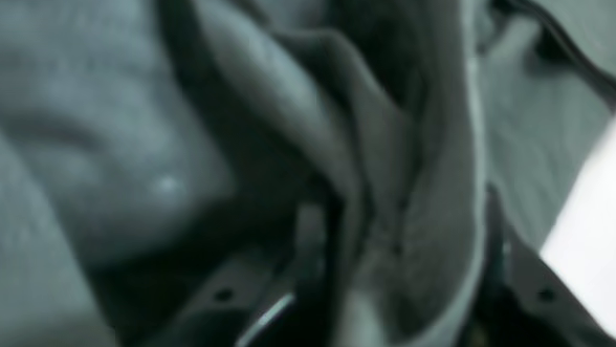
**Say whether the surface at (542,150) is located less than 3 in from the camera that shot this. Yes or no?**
no

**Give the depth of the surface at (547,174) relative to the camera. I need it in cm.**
21.3 cm

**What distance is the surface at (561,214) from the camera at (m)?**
0.213 m

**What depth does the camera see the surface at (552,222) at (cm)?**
21.0 cm

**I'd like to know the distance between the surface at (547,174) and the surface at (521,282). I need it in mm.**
146 mm

